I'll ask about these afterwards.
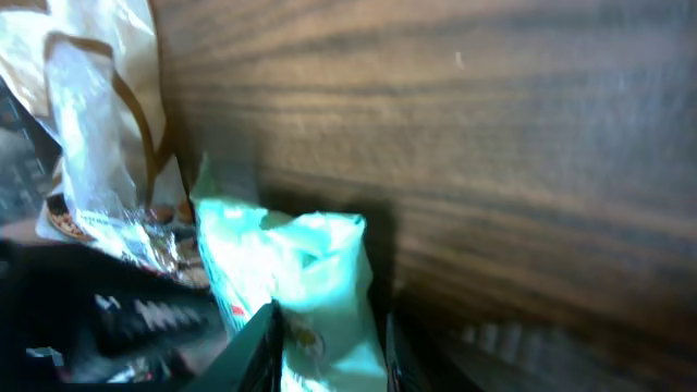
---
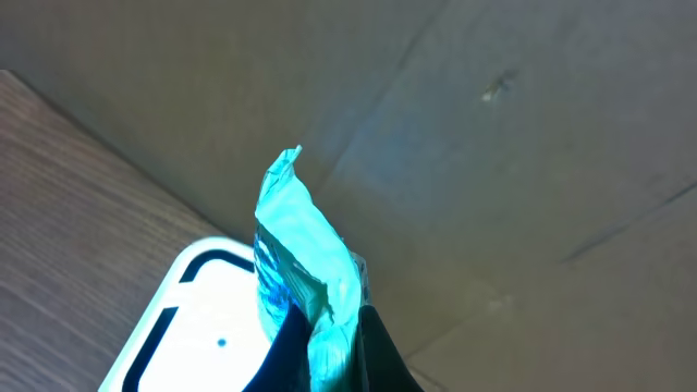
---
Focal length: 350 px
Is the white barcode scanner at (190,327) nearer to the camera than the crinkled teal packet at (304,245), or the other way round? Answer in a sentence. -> The crinkled teal packet is closer.
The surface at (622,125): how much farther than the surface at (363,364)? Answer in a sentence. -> That's about 93mm.
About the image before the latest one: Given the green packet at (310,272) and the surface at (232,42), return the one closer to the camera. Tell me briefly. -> The green packet at (310,272), by the look of it.
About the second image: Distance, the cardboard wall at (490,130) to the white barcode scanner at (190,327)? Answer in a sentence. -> The distance is about 180mm.
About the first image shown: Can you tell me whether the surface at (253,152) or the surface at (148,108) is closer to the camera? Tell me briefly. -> The surface at (253,152), I think.
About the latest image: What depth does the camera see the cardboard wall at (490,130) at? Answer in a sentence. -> It's 180mm away.
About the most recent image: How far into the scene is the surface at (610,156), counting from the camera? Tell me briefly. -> Roughly 164mm.
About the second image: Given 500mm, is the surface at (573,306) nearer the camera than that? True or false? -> True.
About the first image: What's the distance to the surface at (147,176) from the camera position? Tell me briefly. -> Maybe 180mm.
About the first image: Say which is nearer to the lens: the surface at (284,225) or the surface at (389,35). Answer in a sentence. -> That would be the surface at (389,35).
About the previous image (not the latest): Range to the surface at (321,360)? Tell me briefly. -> Close to 95mm.
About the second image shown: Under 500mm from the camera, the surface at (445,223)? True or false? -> True.
